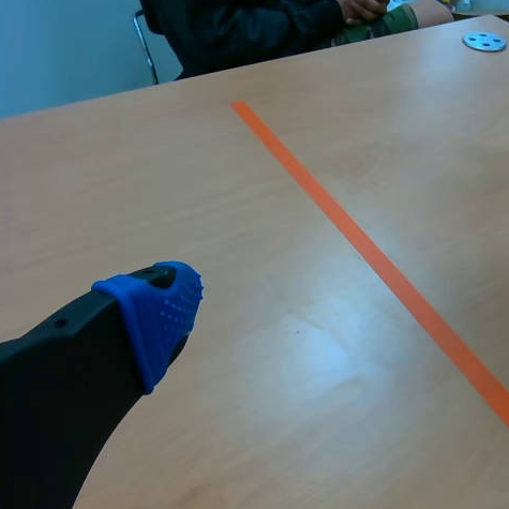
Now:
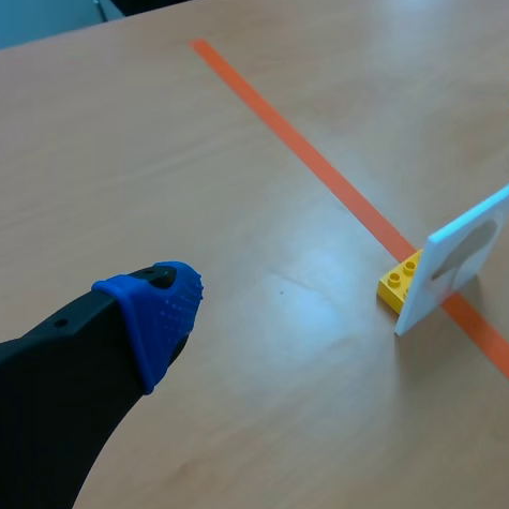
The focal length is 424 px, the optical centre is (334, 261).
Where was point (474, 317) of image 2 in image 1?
[478, 367]
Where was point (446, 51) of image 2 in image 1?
[462, 121]
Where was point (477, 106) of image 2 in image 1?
[489, 171]
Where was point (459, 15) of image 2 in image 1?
[475, 89]
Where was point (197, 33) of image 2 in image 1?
[238, 96]
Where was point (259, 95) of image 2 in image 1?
[289, 153]
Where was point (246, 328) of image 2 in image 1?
[263, 363]
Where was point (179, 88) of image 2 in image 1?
[218, 143]
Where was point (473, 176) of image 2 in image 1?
[482, 234]
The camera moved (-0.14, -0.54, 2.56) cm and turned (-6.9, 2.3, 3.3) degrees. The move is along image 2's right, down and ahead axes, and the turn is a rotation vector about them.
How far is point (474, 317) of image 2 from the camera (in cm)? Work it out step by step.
In image 1: (478, 367)
Lens distortion: small
With the camera's turn undone = (478, 367) rotated by (6.9, -2.3, -3.3) degrees = (461, 305)
Disparity in x = 461 - 474 = -13 px
Pixels from centre = 461 - 334 = 127 px
Depth = (focal length * move right - pixels from centre * move ahead) / disparity = (424 * (-0.14) - 127 * 2.56) / (-13) = (-59.36 - 325.12) / (-13) = -384.48 / (-13) = 29.6 cm
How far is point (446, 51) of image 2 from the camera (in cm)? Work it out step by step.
In image 1: (462, 121)
Lens distortion: small
With the camera's turn undone = (462, 121) rotated by (6.9, -2.3, -3.3) degrees = (439, 57)
Disparity in x = 439 - 446 = -7 px, too small to triangulate
Depth by eye ≈ 48.7 cm
